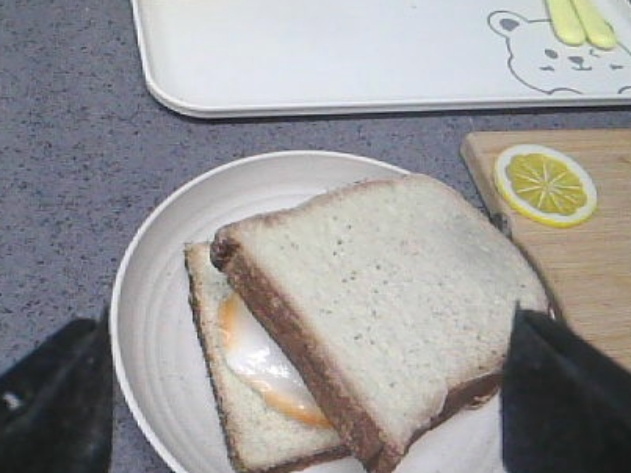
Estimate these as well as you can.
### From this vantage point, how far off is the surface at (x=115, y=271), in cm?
That's 35.8 cm.

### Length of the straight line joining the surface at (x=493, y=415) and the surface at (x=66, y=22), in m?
Estimated: 0.331 m.

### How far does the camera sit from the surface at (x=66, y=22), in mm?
461 mm or so.

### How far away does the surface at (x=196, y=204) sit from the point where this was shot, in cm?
The surface at (x=196, y=204) sits about 36.8 cm away.

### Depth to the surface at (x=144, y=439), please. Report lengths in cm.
I'd estimate 31.3 cm.

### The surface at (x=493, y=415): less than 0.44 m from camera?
yes

